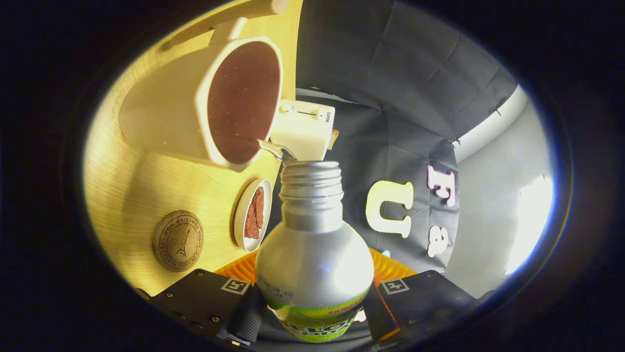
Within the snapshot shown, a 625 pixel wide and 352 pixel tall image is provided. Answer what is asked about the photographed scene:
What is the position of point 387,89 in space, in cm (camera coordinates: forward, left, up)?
(78.1, -45.2, 68.1)

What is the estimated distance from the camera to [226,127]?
0.114 m

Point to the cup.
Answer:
[205, 105]

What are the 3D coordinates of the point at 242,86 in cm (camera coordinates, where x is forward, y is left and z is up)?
(9.9, 6.1, 9.1)

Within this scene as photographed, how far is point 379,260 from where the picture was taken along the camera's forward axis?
97 mm

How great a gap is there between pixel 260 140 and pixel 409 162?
0.985 metres

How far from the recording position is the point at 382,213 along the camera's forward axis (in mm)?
728

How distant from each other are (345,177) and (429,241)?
727 mm

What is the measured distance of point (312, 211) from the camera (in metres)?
0.075

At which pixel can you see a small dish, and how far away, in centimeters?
(254, 215), 34.1 centimeters

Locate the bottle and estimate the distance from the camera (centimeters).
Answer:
(314,254), 6.7 centimeters

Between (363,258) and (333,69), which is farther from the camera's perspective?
(333,69)

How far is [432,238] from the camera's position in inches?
29.99

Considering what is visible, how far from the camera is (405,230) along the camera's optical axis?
72.6cm

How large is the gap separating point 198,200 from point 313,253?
19.8 centimetres

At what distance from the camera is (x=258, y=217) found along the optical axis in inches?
14.25

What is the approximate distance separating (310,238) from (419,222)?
37.04 inches

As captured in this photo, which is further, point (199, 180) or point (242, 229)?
point (242, 229)

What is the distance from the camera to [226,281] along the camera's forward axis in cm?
6.2

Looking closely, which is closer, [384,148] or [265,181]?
[265,181]
